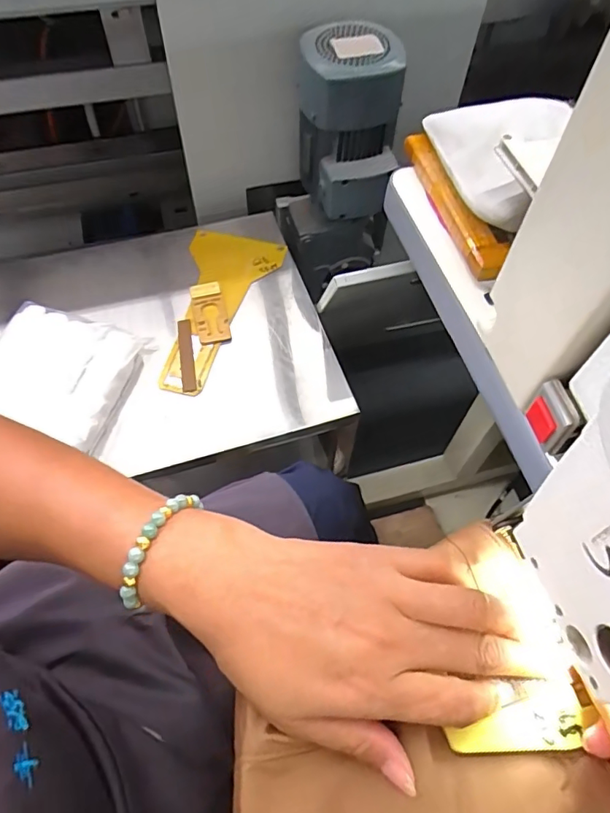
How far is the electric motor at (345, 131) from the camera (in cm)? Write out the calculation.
Endpoints: (349, 19), (349, 219)
Physical size ~ 31.7 cm
Apparent size = 219 - 19 = 200 px
Focal length ~ 510 px
Distance = focal length * physical size / apparent size = 510 * 31.7 / 200 = 80.8 cm
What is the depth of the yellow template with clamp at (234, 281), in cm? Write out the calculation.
Endpoints: (230, 234), (192, 396)
Physical size ~ 27.4 cm
Apparent size = sqrt((230 - 192)**2 + (396 - 234)**2) = 166 px
Distance = focal length * physical size / apparent size = 510 * 27.4 / 166 = 84.2 cm
